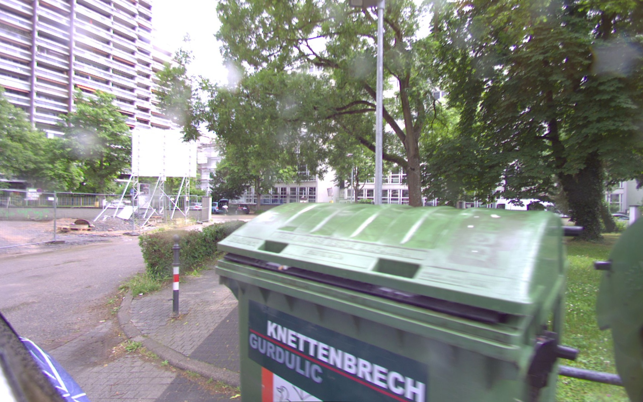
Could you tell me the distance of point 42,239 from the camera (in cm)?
1611

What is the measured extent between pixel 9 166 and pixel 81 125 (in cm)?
766

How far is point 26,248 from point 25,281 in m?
8.34

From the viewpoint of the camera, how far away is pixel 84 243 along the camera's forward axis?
1482 centimetres

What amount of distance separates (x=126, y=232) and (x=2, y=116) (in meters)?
25.1

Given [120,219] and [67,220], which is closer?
[120,219]

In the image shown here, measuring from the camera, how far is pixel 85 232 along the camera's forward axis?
673 inches

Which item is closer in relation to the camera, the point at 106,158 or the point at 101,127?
the point at 106,158

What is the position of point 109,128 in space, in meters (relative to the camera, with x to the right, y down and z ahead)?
(-18.40, -6.17, 29.63)

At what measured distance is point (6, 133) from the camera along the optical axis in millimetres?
31816

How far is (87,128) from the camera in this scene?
1200 inches

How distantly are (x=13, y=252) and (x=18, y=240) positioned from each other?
4.49 meters

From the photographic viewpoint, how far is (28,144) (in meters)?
34.0

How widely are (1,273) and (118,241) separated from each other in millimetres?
8138

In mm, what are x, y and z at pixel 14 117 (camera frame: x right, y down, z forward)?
(-30752, -8117, 33976)

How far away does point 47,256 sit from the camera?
10557 millimetres

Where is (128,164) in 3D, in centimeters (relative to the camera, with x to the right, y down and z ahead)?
(-1705, -311, 3022)

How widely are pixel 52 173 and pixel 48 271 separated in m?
49.2

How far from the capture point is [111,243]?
14.6m

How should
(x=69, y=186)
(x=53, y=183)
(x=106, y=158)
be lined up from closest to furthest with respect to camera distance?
(x=106, y=158) < (x=53, y=183) < (x=69, y=186)

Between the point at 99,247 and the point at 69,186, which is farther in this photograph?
the point at 69,186

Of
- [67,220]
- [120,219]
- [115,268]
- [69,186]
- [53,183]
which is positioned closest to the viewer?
[115,268]

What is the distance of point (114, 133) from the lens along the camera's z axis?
29.2 metres
